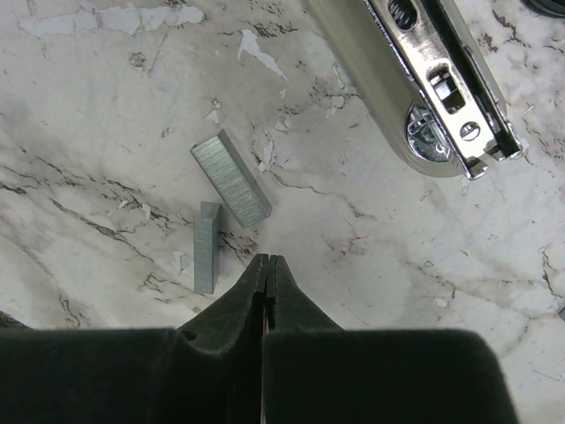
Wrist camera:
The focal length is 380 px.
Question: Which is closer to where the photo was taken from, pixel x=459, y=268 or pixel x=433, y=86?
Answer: It's pixel x=433, y=86.

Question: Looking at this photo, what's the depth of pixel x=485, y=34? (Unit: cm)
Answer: 12 centimeters or so.

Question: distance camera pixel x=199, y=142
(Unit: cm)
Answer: Roughly 14 centimeters.

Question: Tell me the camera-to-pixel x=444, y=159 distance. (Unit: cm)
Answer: Close to 13 centimeters.

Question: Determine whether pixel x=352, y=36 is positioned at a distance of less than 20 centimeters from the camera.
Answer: yes

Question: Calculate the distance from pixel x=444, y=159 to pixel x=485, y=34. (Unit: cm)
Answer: ~4 centimeters

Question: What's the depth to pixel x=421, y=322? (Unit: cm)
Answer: Its depth is about 18 centimeters.

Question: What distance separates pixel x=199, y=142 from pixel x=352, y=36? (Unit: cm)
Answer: Estimated: 6 centimeters.

